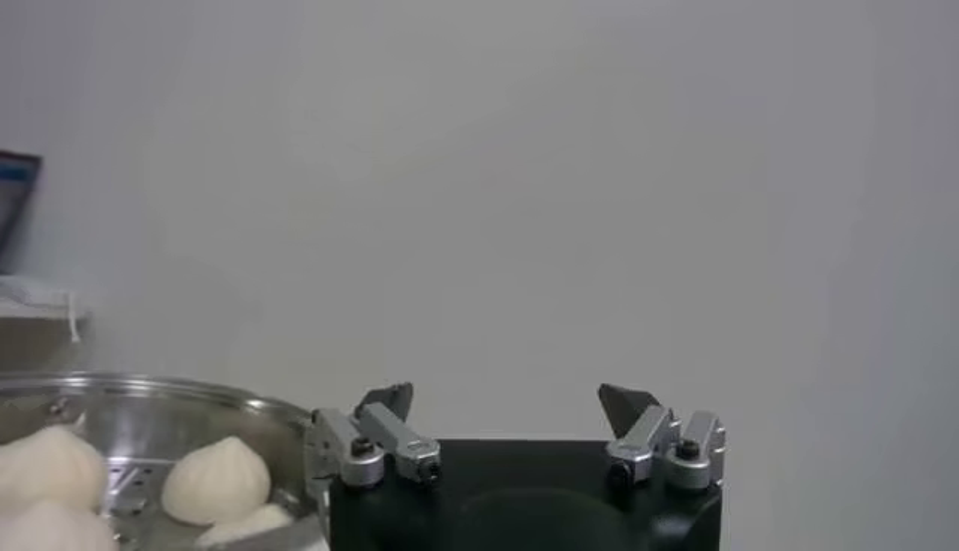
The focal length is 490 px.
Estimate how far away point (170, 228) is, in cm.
79.3
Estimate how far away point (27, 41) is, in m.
0.992
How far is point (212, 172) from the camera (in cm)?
77.6
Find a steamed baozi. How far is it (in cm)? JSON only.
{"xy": [218, 481], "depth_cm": 36.9}
